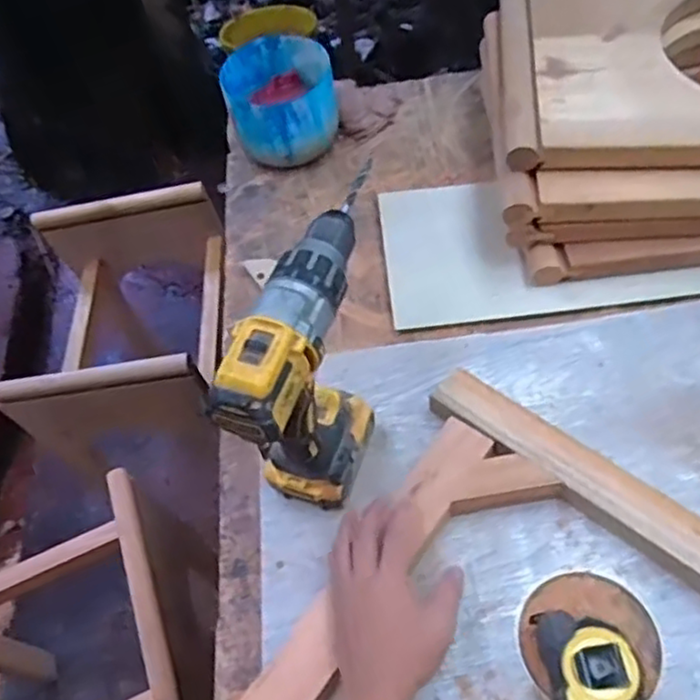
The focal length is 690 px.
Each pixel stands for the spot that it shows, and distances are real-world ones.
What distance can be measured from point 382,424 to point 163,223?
68.11 inches

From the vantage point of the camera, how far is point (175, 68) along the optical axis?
2211mm

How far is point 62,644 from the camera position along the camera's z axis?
61.56 inches

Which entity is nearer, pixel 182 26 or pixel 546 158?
pixel 546 158

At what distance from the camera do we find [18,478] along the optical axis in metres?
2.02

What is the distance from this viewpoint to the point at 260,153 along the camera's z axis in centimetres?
99.7

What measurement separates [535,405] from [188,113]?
6.368ft

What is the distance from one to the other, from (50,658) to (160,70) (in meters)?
1.72

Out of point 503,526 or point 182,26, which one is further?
point 182,26

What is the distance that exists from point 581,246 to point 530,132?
145 mm

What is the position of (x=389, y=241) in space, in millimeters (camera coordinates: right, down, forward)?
(55, -151, 956)

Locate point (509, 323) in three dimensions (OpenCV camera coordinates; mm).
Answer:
(188, -32, 804)

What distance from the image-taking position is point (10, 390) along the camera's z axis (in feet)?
4.32

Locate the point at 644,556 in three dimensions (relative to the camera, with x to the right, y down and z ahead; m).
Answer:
(0.275, 0.192, 0.639)

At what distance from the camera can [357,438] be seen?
2.258 feet

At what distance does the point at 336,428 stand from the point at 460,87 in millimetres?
686

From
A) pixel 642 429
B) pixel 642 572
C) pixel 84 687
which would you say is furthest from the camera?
pixel 84 687

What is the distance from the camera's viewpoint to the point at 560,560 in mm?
644

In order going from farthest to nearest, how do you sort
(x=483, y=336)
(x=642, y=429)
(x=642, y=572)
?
1. (x=483, y=336)
2. (x=642, y=429)
3. (x=642, y=572)

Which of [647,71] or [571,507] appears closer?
[571,507]

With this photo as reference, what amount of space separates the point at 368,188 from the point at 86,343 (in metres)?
0.86

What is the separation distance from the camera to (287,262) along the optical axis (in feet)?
1.80

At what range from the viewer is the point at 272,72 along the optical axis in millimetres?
1033
